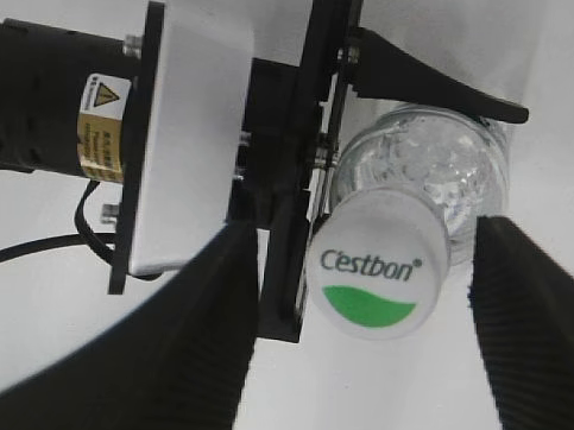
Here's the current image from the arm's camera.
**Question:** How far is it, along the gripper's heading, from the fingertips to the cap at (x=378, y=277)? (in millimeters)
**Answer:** 6 mm

